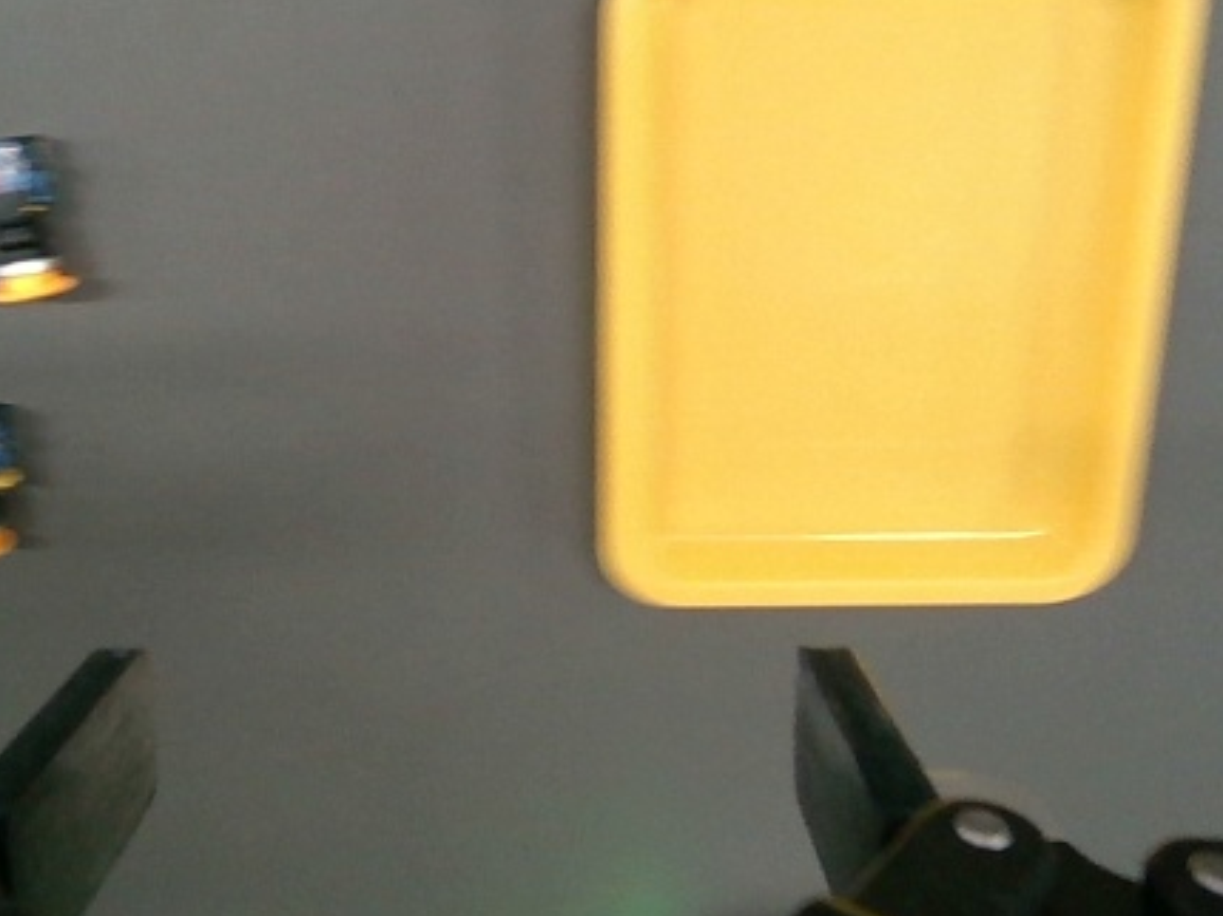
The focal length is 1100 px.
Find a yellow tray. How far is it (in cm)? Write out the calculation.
Pixel: (894, 152)
Endpoints: (601, 265), (1170, 265)
Span in the image = 1170 - 601 = 569 px
True span ~ 26.8 cm
Depth = focal length * true span / span in the image = 1100 * 26.8 / 569 = 51.8 cm
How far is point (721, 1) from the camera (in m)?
0.513
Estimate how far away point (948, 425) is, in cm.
56.6
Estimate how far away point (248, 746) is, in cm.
63.0
